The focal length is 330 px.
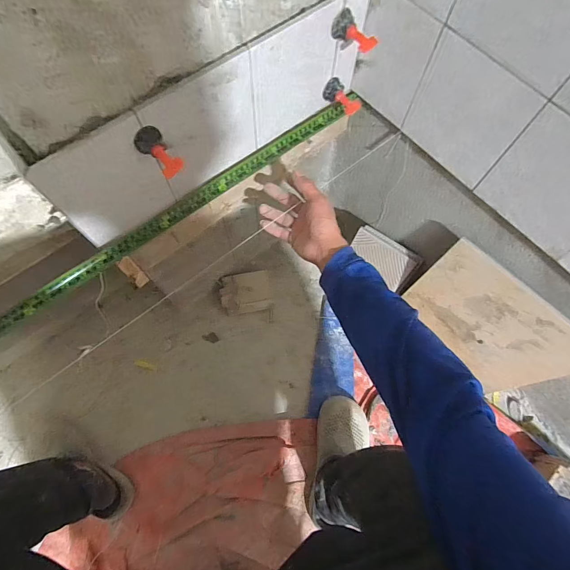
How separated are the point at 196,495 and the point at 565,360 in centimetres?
74.7

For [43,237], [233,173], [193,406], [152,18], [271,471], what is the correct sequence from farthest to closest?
1. [193,406]
2. [271,471]
3. [43,237]
4. [233,173]
5. [152,18]

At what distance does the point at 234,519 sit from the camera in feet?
2.11

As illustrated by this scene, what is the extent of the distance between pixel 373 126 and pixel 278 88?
22.3 cm

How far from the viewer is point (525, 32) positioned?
36.1cm

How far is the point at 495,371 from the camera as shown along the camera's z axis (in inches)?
27.61

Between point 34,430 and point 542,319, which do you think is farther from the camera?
point 34,430

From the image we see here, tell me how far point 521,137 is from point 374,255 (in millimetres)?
371

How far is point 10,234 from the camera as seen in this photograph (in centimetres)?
55.5

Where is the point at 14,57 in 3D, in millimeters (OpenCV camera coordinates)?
(-223, -185, 287)

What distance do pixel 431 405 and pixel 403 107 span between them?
444 mm

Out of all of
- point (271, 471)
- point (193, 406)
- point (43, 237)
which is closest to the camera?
point (43, 237)

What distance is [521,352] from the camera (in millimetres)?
617

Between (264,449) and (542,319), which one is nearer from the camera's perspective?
(542,319)

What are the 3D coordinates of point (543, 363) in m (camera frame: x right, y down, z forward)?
(0.480, 0.149, 0.604)

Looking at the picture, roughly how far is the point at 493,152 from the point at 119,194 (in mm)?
490

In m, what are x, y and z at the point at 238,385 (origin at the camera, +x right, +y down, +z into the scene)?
(-0.111, 0.241, 0.762)

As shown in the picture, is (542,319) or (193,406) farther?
(193,406)

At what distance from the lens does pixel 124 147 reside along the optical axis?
1.254 feet

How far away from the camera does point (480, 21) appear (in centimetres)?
38.7

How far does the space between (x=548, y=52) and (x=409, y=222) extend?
364 millimetres

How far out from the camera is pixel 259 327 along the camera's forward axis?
81.1cm

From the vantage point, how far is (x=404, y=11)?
0.45 meters
